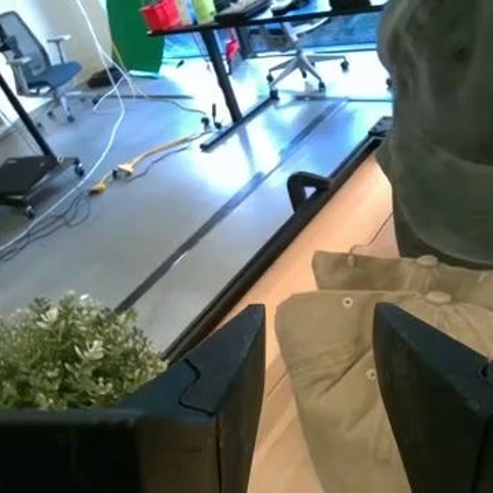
(1) Is the tan caps near column 477, row 334 situated farther than 20 inches from the tips of the gripper's fingers, straight-line? (Y/N)
Solution: N
(2) Which direction, right or left, gets the tan caps near column 477, row 334 over to the plant near column 52, row 348?
Solution: Left
(3) Does forward motion of 3 inches put the gripper's fingertips on the far side of the point level with the plant near column 52, row 348? (Y/N)
Solution: N
